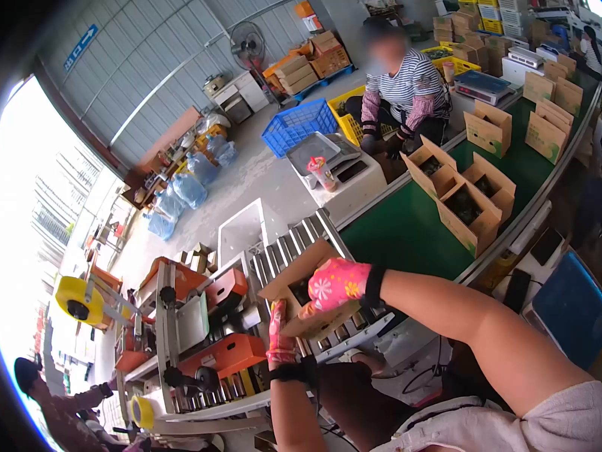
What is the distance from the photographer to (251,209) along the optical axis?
160.7cm

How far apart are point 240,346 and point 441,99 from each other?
1550mm

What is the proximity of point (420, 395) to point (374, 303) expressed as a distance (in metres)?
0.865

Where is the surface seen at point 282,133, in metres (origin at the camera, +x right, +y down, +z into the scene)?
(-0.219, -0.992, 2.363)

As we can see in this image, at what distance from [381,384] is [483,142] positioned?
3.888 feet

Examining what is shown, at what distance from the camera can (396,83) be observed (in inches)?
39.79

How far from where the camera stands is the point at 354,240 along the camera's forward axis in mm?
889

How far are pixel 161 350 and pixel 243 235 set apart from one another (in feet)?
3.818

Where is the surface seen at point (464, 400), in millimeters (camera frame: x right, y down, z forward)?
(306, 347, 268)

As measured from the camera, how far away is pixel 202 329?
1.920ft

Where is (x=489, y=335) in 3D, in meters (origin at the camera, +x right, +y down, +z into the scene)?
(0.217, 0.130, 0.181)

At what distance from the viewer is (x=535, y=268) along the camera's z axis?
1.527 feet

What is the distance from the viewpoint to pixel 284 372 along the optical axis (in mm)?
416

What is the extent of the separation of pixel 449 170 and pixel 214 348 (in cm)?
92.6

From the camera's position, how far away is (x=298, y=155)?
1344mm

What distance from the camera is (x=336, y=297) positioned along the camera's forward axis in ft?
1.120

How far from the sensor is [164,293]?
642mm
